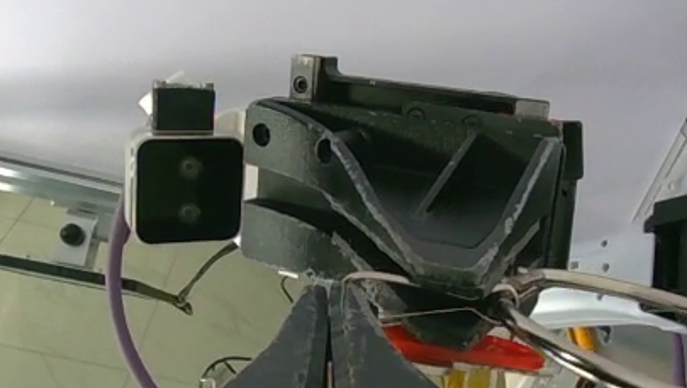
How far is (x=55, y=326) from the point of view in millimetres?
3098

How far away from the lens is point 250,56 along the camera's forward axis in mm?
692

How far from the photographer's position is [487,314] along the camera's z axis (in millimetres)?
176

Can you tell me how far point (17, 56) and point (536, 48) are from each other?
49.3 cm

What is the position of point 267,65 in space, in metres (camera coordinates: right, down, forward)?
(-0.072, -0.122, 0.696)

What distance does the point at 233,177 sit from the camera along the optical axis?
0.282 meters

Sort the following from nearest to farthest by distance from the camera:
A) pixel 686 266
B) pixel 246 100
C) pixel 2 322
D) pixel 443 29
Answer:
pixel 686 266, pixel 443 29, pixel 246 100, pixel 2 322

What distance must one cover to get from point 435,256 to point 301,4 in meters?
0.530

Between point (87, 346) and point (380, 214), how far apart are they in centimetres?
312.9

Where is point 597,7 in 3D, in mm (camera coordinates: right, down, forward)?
(224, -164, 647)

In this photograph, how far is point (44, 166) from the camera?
2.540 ft

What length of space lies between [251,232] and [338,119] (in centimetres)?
5.1

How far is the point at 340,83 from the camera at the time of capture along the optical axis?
254mm

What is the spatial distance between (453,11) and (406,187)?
0.479 m

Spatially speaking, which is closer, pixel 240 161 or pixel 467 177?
pixel 467 177

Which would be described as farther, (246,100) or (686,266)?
(246,100)

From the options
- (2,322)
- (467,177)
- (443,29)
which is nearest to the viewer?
(467,177)

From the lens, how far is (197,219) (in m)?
0.281

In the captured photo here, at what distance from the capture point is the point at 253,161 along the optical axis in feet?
0.815

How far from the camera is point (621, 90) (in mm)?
691

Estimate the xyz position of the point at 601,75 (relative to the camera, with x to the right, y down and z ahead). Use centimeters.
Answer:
(24.0, -11.0, 68.3)

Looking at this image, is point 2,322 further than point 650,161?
Yes

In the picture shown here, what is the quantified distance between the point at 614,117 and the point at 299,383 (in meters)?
0.680
